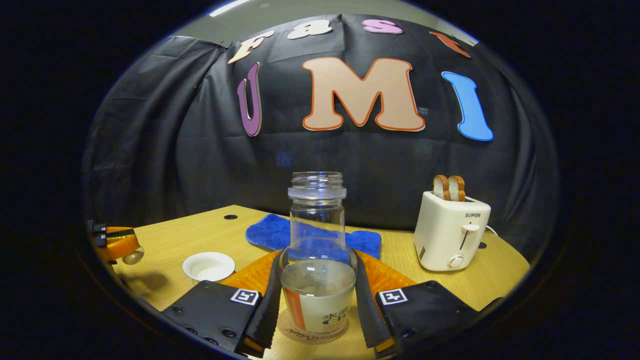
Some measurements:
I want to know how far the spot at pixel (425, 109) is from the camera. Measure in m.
Around 0.333 meters
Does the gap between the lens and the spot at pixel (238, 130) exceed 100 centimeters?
No
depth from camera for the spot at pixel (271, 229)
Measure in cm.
Around 37.8 centimeters
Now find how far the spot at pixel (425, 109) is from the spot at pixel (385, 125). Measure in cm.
Around 14.4 centimeters
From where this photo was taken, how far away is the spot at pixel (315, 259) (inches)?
Around 3.9 inches
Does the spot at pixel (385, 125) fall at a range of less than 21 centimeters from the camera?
No
